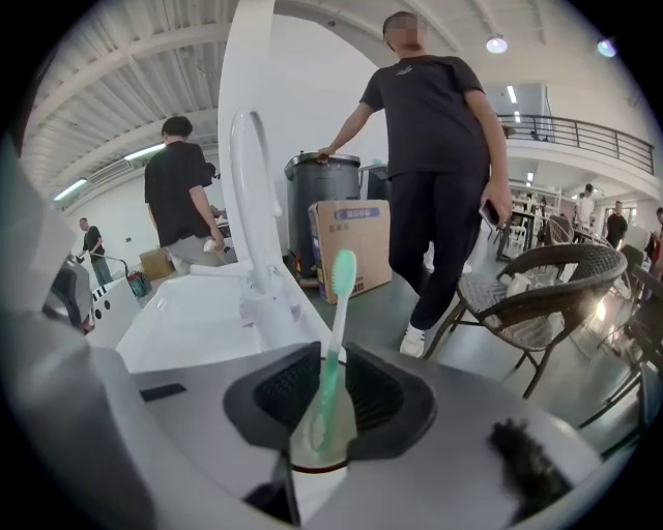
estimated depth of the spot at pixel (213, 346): 217 millimeters
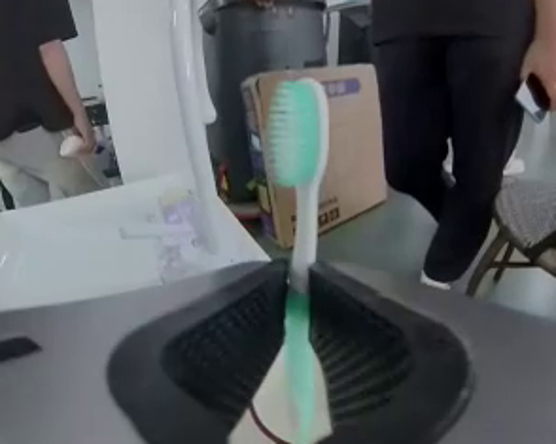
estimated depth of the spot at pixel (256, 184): 1155 millimeters
